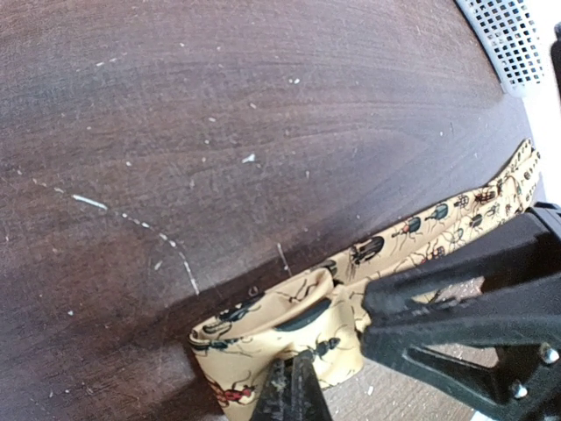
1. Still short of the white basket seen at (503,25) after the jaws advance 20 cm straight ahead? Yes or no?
yes
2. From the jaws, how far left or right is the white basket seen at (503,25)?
28 cm to the right
